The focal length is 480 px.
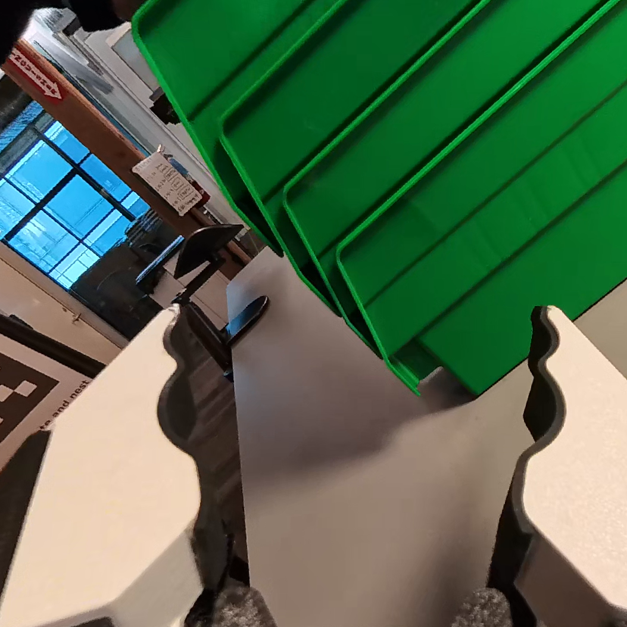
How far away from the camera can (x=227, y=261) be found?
2936 mm

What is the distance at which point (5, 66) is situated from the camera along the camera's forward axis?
265.0 cm

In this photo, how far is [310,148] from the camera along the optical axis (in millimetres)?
156

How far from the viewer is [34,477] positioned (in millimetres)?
79

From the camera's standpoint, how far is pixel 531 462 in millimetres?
75

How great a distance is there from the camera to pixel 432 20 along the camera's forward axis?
0.478ft

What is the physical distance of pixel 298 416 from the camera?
1.067 ft

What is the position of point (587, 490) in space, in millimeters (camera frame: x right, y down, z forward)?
(44, 28, 70)

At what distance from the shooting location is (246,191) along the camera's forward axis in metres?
0.164

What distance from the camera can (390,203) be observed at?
0.528 ft
